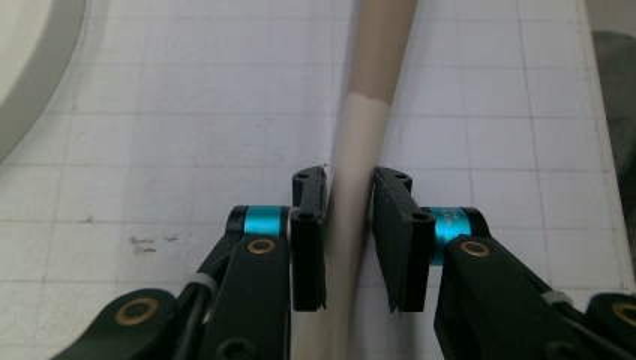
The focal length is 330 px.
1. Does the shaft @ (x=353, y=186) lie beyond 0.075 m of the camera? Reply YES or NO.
YES
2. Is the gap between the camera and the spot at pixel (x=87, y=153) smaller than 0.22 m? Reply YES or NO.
YES
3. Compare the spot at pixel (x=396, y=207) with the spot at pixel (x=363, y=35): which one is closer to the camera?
It looks like the spot at pixel (x=396, y=207) is nearer.
